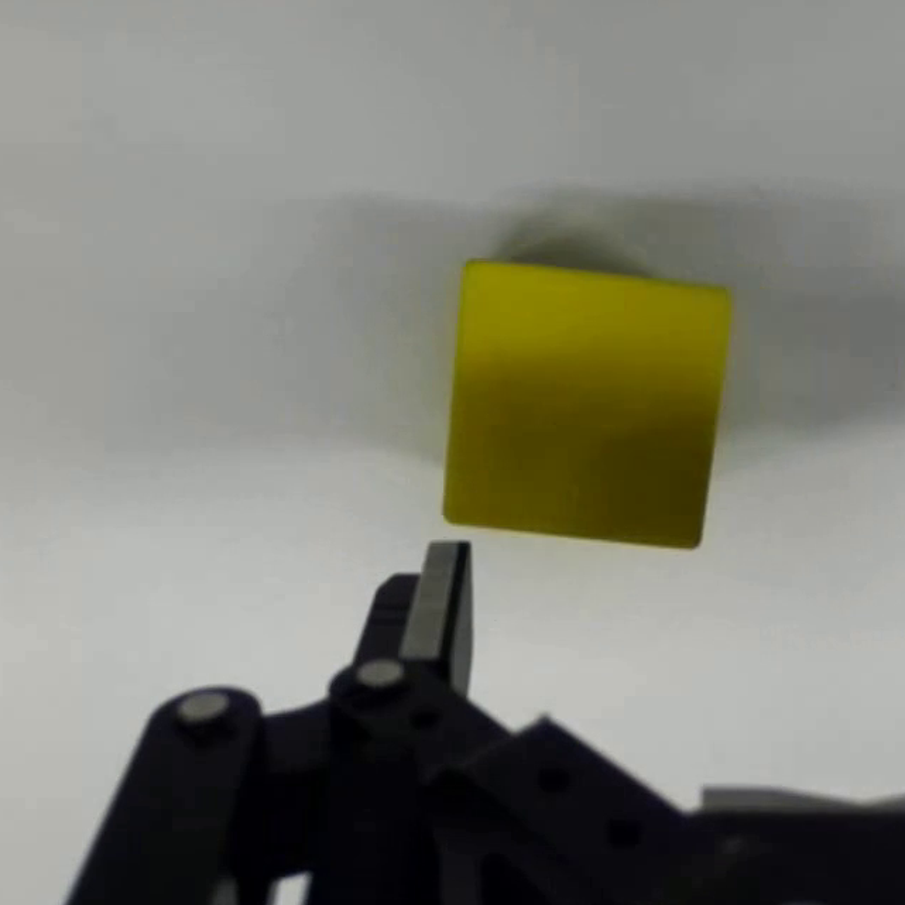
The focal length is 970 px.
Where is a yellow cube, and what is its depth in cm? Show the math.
Location: (590, 350)
Edge pixels: (454, 390), (716, 418)
Apparent size = √((716 - 454)² + (418 - 390)²) = 263 px
Actual size ≈ 4.9 cm
Depth = focal length · actual size / apparent size = 970 · 4.9 / 263 = 18.1 cm
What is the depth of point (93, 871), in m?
0.083
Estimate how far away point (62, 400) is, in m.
0.230
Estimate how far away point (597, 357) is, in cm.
17.8
